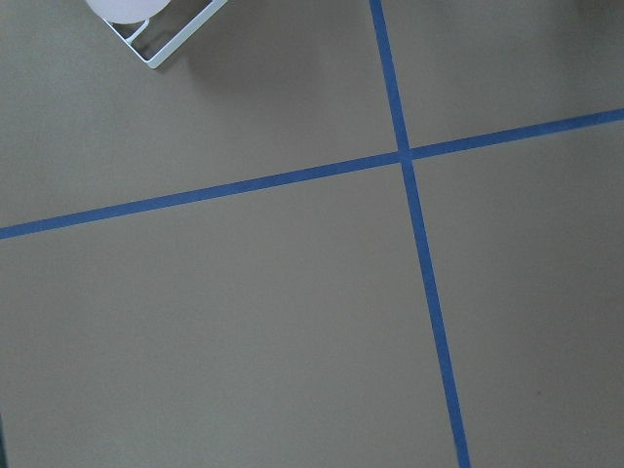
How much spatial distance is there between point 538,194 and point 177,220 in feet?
1.025

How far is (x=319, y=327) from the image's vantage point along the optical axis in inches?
15.50

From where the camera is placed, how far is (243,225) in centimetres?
39.9

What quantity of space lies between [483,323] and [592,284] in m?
0.097

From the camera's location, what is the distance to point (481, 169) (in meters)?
0.388

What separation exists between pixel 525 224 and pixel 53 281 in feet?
1.370

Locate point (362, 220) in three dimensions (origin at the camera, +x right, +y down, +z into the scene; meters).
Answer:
(0.043, -0.014, 0.393)

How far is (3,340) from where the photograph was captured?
0.409 m

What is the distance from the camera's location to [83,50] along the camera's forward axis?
41.0 centimetres

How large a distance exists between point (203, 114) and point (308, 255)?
0.156 metres

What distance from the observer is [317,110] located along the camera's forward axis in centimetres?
39.7

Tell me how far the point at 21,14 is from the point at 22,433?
1.256ft

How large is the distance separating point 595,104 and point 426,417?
30.2 cm

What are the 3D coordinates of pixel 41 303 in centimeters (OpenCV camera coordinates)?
(-24.4, 6.0, 40.8)

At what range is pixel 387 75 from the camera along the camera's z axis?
0.394 m

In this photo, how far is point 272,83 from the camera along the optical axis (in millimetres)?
399

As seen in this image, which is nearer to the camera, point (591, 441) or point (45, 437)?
point (591, 441)

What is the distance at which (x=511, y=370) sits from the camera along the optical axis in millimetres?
384

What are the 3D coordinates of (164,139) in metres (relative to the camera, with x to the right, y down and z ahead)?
(-0.132, -0.086, 0.404)
